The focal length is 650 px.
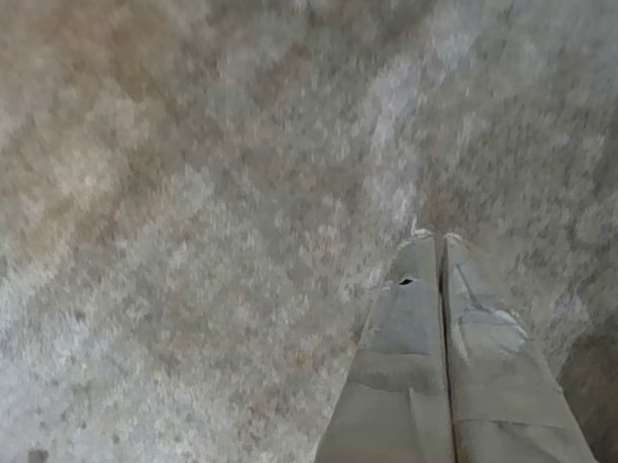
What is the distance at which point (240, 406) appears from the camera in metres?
0.54

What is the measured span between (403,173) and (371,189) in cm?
2.9

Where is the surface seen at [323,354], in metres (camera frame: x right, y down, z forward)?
(0.012, 0.104, 0.532)

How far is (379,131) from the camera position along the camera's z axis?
0.52 m

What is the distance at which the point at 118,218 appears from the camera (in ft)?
1.81

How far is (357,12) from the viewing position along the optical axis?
52.3cm

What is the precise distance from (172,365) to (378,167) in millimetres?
240

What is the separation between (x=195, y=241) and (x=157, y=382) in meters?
0.12

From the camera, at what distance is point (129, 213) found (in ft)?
1.80

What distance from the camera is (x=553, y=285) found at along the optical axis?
1.660ft

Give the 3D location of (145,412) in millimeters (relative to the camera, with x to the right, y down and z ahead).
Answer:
(-140, 156, 552)

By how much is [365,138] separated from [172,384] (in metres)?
0.26

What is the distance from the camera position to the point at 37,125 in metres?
0.56

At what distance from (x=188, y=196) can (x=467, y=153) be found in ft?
0.76

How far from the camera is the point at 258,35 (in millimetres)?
533

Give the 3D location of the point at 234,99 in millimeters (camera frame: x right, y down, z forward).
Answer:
(-59, -105, 537)

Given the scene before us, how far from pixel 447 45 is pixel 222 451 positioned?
15.17 inches

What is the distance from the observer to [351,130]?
20.68 inches
